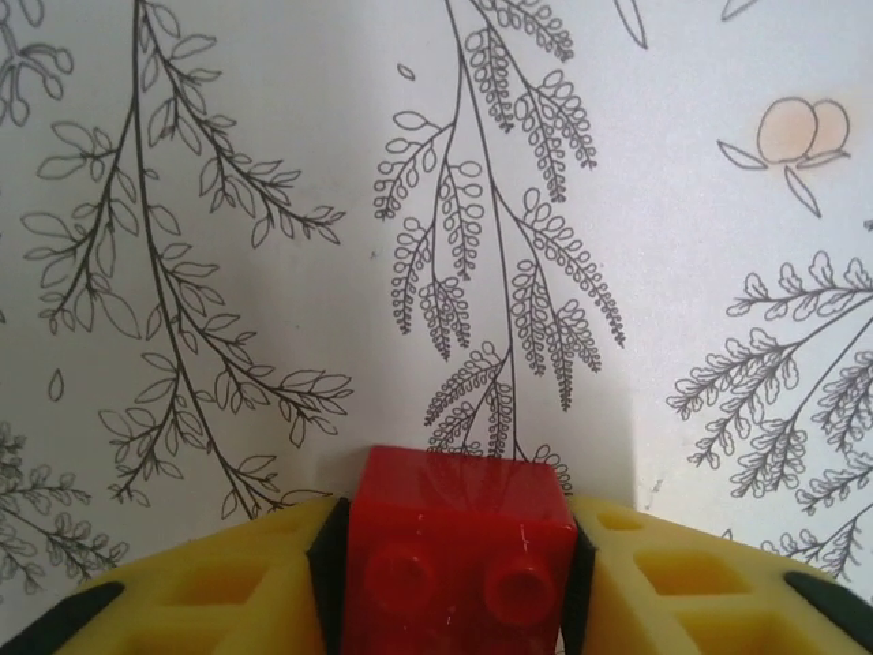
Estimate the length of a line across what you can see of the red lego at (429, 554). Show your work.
True size ≈ 3.2 cm
Edge pixels: (348, 549), (572, 565)
Size in pixels = √((572 - 348)² + (565 - 549)²) = 225 px
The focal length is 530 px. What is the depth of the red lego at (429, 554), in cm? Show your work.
Distance = focal length · true size / size in pixels = 530 · 3.2 / 225 = 7.5 cm
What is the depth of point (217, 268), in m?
0.085
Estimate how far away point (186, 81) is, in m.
0.079
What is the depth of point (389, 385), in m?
0.088
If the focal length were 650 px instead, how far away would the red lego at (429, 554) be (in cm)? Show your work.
Distance = focal length · true size / size in pixels = 650 · 3.2 / 225 = 9.2 cm
